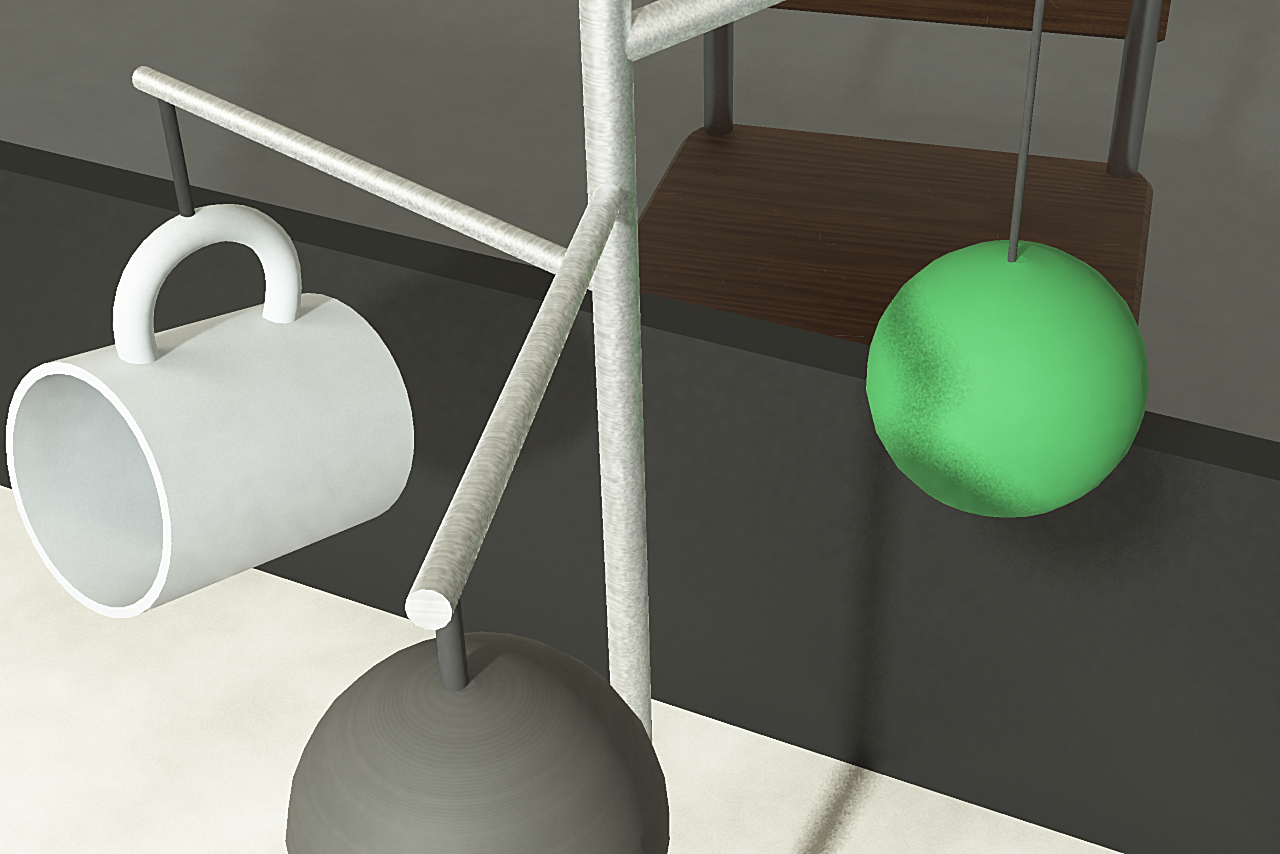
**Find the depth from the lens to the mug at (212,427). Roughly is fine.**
approx. 466 millimetres

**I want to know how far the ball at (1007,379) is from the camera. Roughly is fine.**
approx. 406 millimetres

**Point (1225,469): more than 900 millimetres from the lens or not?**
no

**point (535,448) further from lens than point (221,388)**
yes

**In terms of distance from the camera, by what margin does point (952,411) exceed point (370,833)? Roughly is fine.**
approx. 171 millimetres

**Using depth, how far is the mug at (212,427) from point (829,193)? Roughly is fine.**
approx. 1228 millimetres

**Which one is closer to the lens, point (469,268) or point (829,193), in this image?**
point (469,268)

